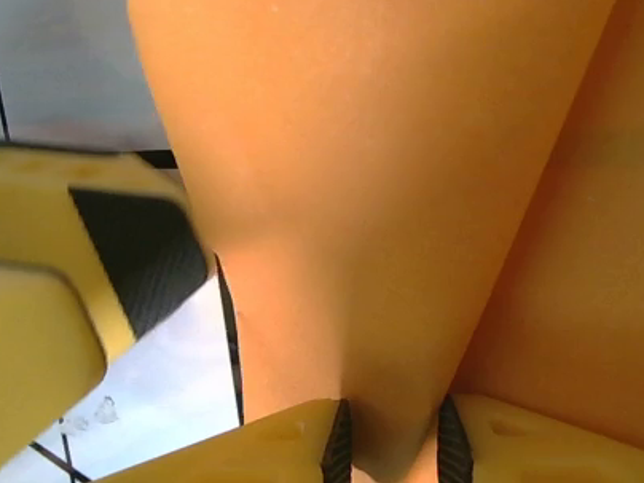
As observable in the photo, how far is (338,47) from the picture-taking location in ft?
0.25

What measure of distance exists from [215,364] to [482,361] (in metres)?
0.07

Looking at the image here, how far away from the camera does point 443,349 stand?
86mm

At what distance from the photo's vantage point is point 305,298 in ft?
0.32

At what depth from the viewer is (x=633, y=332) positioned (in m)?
0.07

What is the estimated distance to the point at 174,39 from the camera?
0.10 meters

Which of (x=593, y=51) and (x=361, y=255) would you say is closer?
(x=593, y=51)

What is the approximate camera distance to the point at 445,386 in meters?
0.09

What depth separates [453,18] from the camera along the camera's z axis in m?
0.07

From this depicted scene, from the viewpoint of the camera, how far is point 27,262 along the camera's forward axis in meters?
0.12

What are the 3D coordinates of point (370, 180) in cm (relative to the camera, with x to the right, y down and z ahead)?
(0.6, -0.8, 8.1)

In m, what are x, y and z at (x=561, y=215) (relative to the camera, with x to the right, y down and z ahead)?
(0.029, -0.003, 0.075)

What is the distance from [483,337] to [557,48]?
0.04m

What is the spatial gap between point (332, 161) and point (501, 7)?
0.100 feet

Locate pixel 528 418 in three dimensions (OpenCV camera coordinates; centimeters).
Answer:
(2.6, 2.3, 8.0)

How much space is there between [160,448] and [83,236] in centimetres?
7.6

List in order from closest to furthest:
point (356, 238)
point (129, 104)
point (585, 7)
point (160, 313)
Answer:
point (585, 7) → point (356, 238) → point (160, 313) → point (129, 104)

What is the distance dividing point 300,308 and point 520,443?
4.0 cm

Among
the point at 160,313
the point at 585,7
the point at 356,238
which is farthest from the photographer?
the point at 160,313

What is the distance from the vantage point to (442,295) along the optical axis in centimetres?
8.2

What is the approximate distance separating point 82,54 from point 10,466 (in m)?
0.18

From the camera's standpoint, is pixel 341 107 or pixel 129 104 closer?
pixel 341 107

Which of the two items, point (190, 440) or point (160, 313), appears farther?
point (190, 440)
